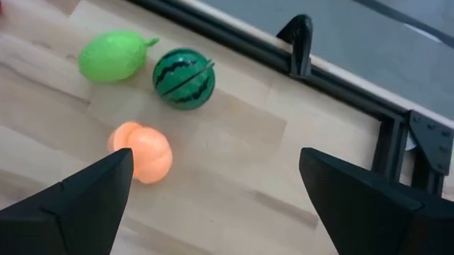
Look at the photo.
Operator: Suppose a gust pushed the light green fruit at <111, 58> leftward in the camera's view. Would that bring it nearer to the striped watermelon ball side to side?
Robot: no
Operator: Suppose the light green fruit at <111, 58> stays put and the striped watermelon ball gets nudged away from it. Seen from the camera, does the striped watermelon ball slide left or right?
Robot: right
